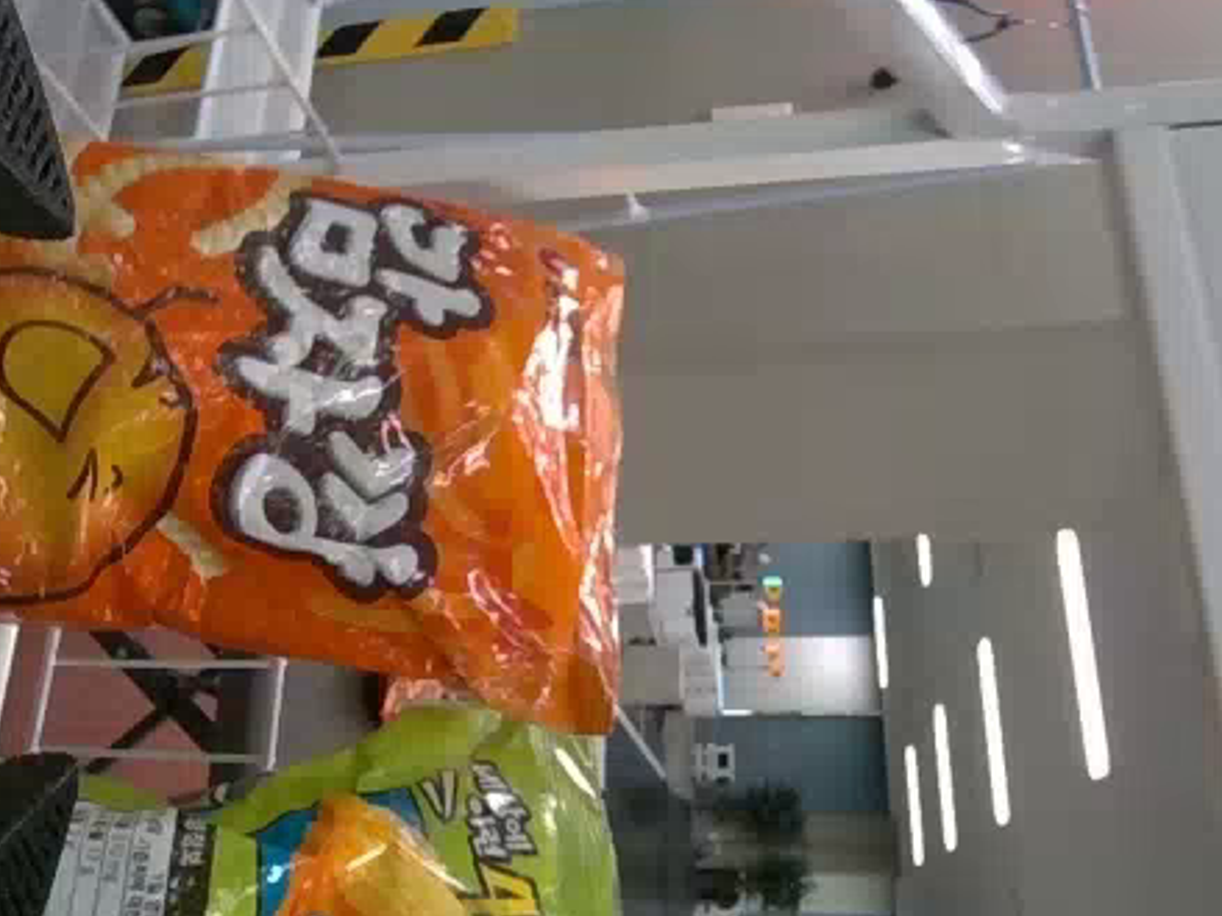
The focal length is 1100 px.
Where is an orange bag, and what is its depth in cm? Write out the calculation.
Location: (288, 416)
Edges: (136, 624), (186, 159)
Size in the image = sqrt((186 - 136)^2 + (624 - 159)^2) = 468 px
Real size: about 12.3 cm
Depth = focal length * real size / size in the image = 1100 * 12.3 / 468 = 28.9 cm
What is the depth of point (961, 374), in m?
1.498
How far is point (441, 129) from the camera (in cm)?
173.1
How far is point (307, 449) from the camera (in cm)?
27.3
